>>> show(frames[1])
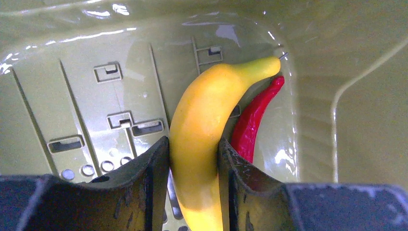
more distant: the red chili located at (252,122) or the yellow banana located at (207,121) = The red chili.
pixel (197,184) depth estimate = 12.8 cm.
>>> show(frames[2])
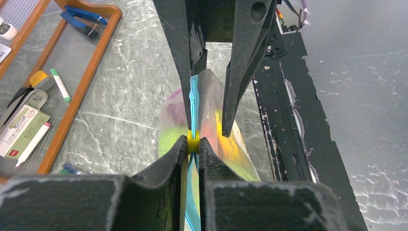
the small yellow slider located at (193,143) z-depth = 12.7 cm.
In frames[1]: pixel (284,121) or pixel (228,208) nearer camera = Pixel (228,208).
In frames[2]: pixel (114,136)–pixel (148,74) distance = 16.6 cm.
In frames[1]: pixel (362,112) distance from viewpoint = 11.7 cm.
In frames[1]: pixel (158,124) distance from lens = 16.6 cm.
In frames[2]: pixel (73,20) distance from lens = 55.8 cm.
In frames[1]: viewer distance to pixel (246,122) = 16.1 cm.
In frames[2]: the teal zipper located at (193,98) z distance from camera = 13.8 cm.
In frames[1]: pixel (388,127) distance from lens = 10.5 cm.
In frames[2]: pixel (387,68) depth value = 39.5 cm.
